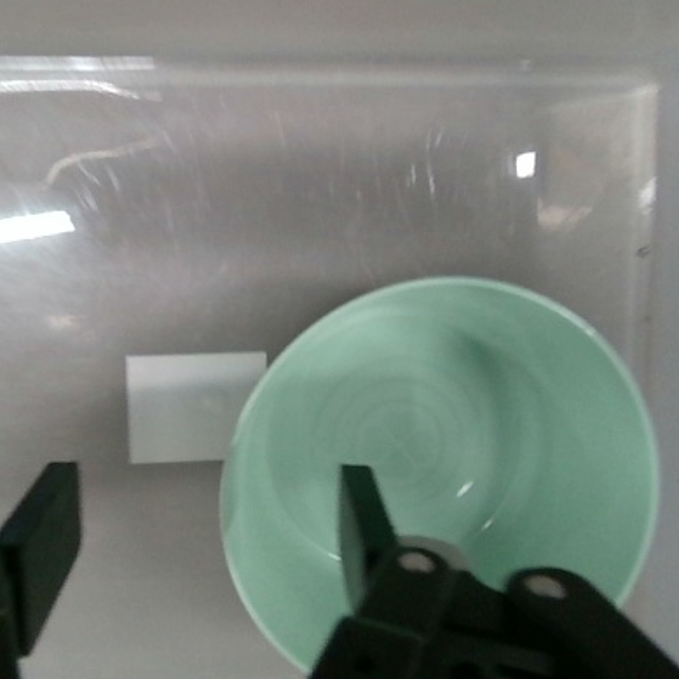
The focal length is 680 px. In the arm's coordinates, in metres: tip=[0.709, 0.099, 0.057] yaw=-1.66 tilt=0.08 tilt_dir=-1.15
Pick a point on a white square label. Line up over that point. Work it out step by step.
White square label: at (192, 405)
Going straight down, the gripper lands at: (206, 450)
Error right in the picture ≈ -0.003 m
Error up in the picture ≈ 0.016 m
Picture right, in the arm's axes = (cos(yaw), sin(yaw)) = (cos(-1.66), sin(-1.66)) = (-0.089, -0.996)
Picture up, in the arm's axes = (-sin(yaw), cos(yaw)) = (0.996, -0.089)
Move = error right × picture right + error up × picture up = -0.003 × (-0.089, -0.996) + 0.016 × (0.996, -0.089) = (0.016, 0.002) m
Target = tip + move = (0.709, 0.099) + (0.016, 0.002) = (0.725, 0.101) m
Length of the move = √(0.016² + 0.002²) = 0.016 m
Lined up to begin with (within 0.02 m)? 0.016 < 0.02, so yes
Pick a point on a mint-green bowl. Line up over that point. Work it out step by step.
Mint-green bowl: at (454, 451)
Going straight down, the gripper lands at: (206, 450)
Error right in the picture ≈ 0.084 m
Error up in the picture ≈ -0.004 m
Picture right, in the arm's axes = (cos(yaw), sin(yaw)) = (cos(-1.66), sin(-1.66)) = (-0.089, -0.996)
Picture up, in the arm's axes = (-sin(yaw), cos(yaw)) = (0.996, -0.089)
Move = error right × picture right + error up × picture up = 0.084 × (-0.089, -0.996) + (-0.004) × (0.996, -0.089) = (-0.011, -0.083) m
Target = tip + move = (0.709, 0.099) + (-0.011, -0.083) = (0.698, 0.016) m
Length of the move = √((-0.011)² + (-0.083)²) = 0.084 m
Lined up to begin with (within 0.02 m)? 0.084 ≥ 0.02, so no
